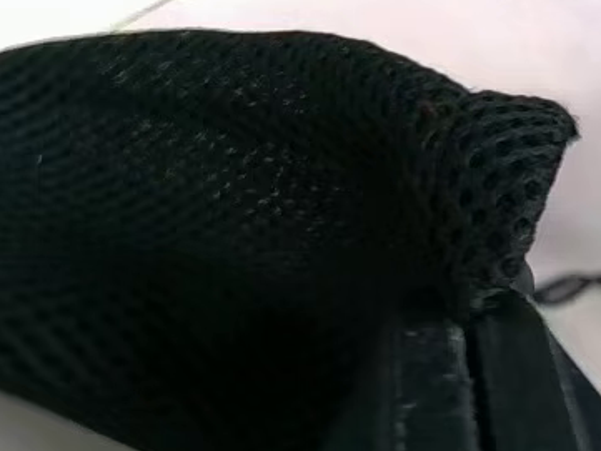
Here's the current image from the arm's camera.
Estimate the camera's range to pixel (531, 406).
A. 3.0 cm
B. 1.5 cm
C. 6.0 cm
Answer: C
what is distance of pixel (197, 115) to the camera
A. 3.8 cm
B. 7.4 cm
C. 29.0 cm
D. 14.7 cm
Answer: D
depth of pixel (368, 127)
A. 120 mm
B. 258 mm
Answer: A
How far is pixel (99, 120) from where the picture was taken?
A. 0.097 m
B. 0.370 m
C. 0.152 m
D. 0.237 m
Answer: C
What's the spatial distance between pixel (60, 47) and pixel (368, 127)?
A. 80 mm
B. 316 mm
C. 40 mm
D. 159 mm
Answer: A
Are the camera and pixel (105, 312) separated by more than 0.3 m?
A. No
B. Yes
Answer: A
